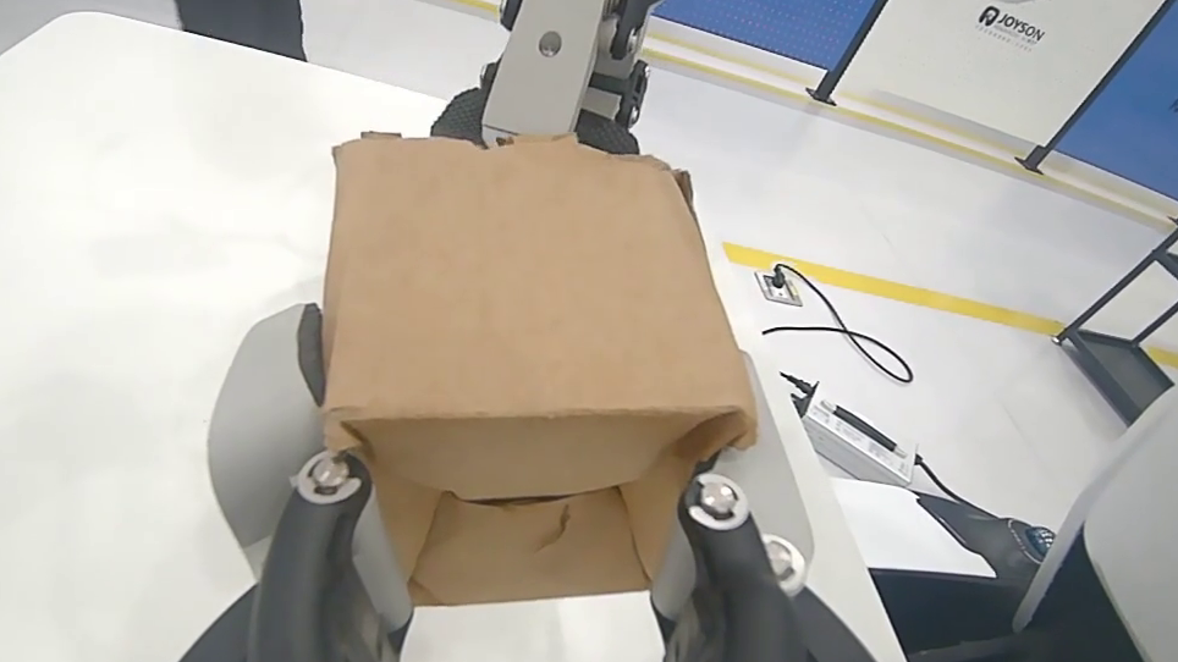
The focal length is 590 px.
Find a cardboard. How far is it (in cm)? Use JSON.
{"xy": [534, 367], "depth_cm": 9.8}
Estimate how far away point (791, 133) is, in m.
2.608
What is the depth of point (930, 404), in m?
1.502
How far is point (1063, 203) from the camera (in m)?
2.923
